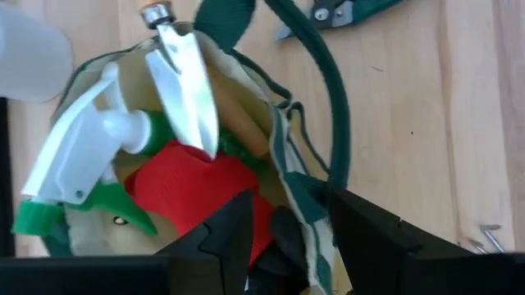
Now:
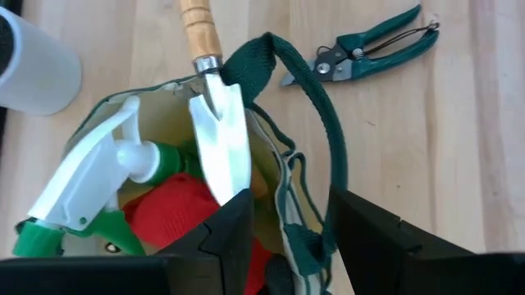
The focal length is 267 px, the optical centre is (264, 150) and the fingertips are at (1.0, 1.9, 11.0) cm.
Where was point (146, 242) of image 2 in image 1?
[150, 212]
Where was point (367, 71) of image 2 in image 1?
[370, 11]
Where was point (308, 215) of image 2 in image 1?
[311, 162]
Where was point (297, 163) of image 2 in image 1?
[296, 113]
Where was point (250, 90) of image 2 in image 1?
[228, 35]
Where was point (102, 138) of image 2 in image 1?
[84, 108]
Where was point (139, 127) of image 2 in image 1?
[123, 95]
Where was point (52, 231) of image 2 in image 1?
[48, 206]
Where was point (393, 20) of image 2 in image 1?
out of view
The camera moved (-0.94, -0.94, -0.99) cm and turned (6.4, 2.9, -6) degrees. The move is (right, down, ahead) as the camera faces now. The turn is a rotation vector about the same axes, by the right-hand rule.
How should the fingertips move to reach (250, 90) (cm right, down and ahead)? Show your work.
Same point in image 1: (228, 35)
Lens distortion: small
Without the rotation = (228, 35) rotated by (-6.4, -2.9, 6) degrees = (226, 65)
Disparity in y = 65 - 90 = -25 px
Pixels from centre = 65 - 150 = -85 px
Depth = (focal length · move down - pixels from centre · move ahead) / disparity = (267 · (-0.94) - (-85) · (-0.99)) / (-25) = (-250.98 - 84.15) / (-25) = -335.13 / (-25) = 13.4 cm
Right of the camera = (x - centre x) · depth / focal length = (250 - 264) · 13.4 / 267 = -0.7 cm
Down from the camera = (y - centre y) · depth / focal length = (90 - 150) · 13.4 / 267 = -3.0 cm
From the fingertips = (right, down, depth) - fingertips = (-0.7, -3.0, 13.4) - (1.0, 1.9, 11.0) = (-1.7, -4.9, 2.4) cm
Between the fingers? no
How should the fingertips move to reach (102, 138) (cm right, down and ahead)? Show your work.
Same point in image 1: (84, 108)
Lens distortion: small
Without the rotation = (84, 108) rotated by (-6.4, -2.9, 6) degrees = (71, 118)
Disparity in x = 71 - 102 = -31 px
Pixels from centre = 71 - 264 = -193 px
Depth = (focal length · move right - pixels from centre · move ahead) / disparity = (267 · (-0.94) - (-193) · (-0.99)) / (-31) = (-250.98 - 191.07) / (-31) = -442.05 / (-31) = 14.3 cm
Right of the camera = (x - centre x) · depth / focal length = (102 - 264) · 14.3 / 267 = -8.7 cm
Down from the camera = (y - centre y) · depth / focal length = (138 - 150) · 14.3 / 267 = -0.6 cm
From the fingertips = (right, down, depth) - fingertips = (-8.7, -0.6, 14.3) - (1.0, 1.9, 11.0) = (-9.7, -2.5, 3.3) cm
Between the fingers? no
